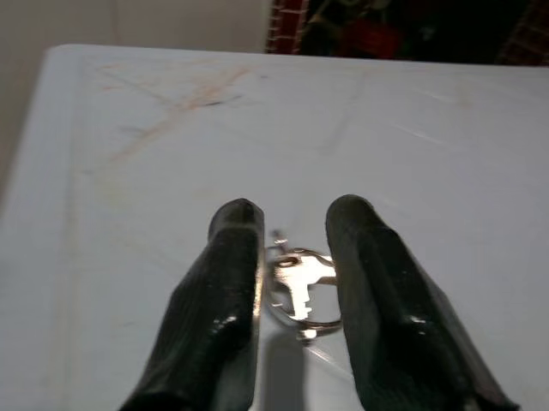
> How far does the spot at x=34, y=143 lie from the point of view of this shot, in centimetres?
19.2 centimetres.
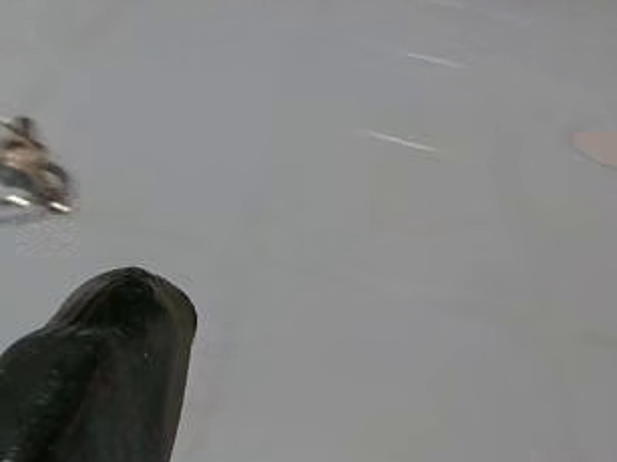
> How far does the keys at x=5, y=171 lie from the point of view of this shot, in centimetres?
31.8 centimetres.
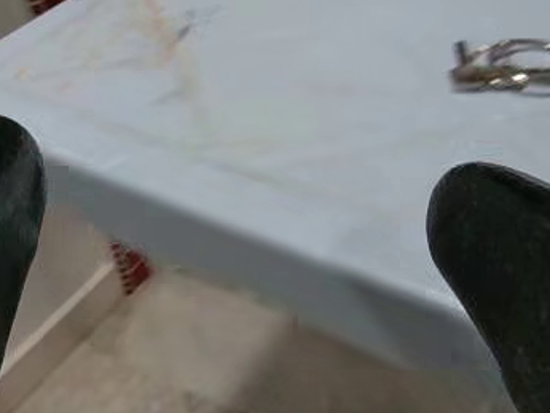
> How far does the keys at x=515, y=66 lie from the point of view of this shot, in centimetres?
31.0 centimetres.
